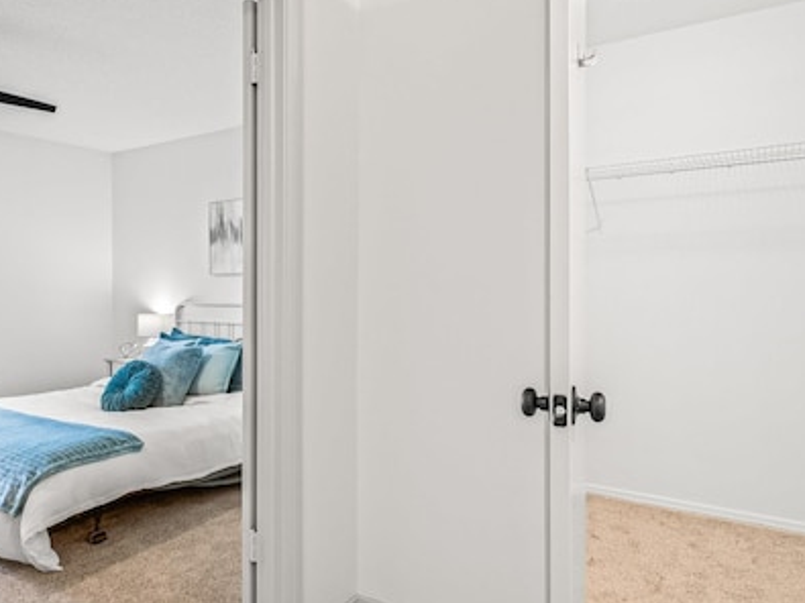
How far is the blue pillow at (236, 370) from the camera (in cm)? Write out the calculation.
Edge pixels: (240, 344), (232, 392)
Physical size ≈ 32.7 cm
Apparent size = √((240 - 232)² + (392 - 344)²) = 49 px
Focal length ≈ 610 px
Depth = focal length × physical size / apparent size = 610 × 32.7 / 49 = 407.1 cm
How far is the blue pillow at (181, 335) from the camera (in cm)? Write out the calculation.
Edge pixels: (159, 335), (202, 339)
Physical size ≈ 33.7 cm
Apparent size = √((202 - 159)² + (339 - 335)²) = 43 px
Depth = focal length × physical size / apparent size = 610 × 33.7 / 43 = 478.1 cm
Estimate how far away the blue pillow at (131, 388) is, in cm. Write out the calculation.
Edge pixels: (104, 387), (162, 387)
Physical size ≈ 34.2 cm
Apparent size = 162 - 104 = 58 px
Depth = focal length × physical size / apparent size = 610 × 34.2 / 58 = 359.7 cm
